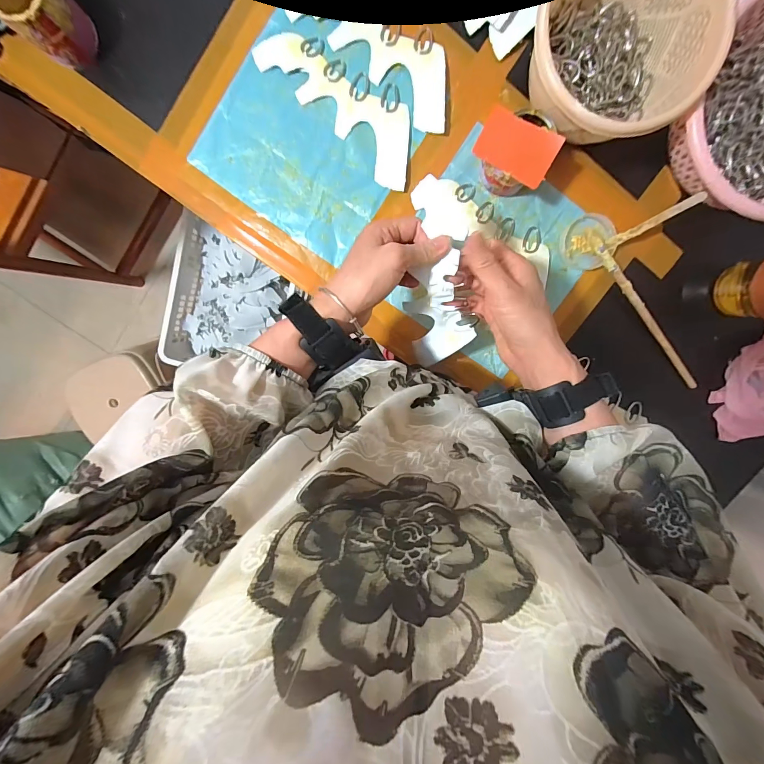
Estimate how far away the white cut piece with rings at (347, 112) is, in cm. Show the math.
Edges: (256, 45), (405, 187)
Actual size ≈ 24.5 cm
Size in the image = √((405 - 256)² + (187 - 45)²) = 206 px
Focal length ≈ 360 px
Depth = focal length × actual size / size in the image = 360 × 24.5 / 206 = 42.8 cm
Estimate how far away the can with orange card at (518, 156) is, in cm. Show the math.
Edges: (537, 111), (491, 192)
Actual size ≈ 10.5 cm
Size in the image = √((537 - 491)² + (192 - 111)²) = 93 px
Depth = focal length × actual size / size in the image = 360 × 10.5 / 93 = 40.6 cm
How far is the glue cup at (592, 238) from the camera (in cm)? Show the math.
Edges: (599, 214), (575, 267)
Actual size ≈ 7.2 cm
Size in the image = √((599 - 575)² + (267 - 214)²) = 58 px
Depth = focal length × actual size / size in the image = 360 × 7.2 / 58 = 44.7 cm
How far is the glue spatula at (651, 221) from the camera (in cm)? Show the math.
Edges: (608, 245), (707, 193)
Actual size ≈ 13.1 cm
Size in the image = √((707 - 608)² + (245 - 193)²) = 112 px
Depth = focal length × actual size / size in the image = 360 × 13.1 / 112 = 42.1 cm
